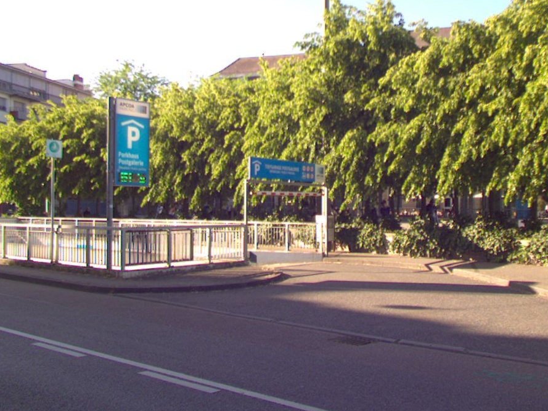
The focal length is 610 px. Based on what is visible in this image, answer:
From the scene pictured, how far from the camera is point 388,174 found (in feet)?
62.5

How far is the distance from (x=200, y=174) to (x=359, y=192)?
1009 cm

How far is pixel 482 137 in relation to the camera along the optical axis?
16.1 metres

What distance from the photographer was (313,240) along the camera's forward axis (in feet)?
64.6

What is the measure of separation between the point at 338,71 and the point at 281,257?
6161mm

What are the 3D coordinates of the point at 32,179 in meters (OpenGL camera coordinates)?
(-13.46, 1.44, -34.16)

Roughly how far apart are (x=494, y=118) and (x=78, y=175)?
78.9 feet

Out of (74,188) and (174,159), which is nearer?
(174,159)

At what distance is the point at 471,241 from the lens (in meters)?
16.8

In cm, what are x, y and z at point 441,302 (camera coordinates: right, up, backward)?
(286, -162, -1055)

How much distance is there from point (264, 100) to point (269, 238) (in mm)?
5303

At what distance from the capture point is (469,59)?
54.7 feet

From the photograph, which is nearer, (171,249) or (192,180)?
(171,249)

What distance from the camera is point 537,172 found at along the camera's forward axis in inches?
587

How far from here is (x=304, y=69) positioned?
22.8m

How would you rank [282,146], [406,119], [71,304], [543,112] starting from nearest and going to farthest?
[71,304], [543,112], [406,119], [282,146]

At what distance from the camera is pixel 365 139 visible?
61.6ft

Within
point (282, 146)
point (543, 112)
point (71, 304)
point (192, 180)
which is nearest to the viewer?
point (71, 304)

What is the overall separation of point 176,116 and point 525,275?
18.4 metres

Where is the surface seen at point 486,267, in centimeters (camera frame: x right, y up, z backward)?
(528, -149, -1540)

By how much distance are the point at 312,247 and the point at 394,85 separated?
24.7ft

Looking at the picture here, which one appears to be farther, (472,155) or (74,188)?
(74,188)

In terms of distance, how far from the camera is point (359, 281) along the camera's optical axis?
1338cm
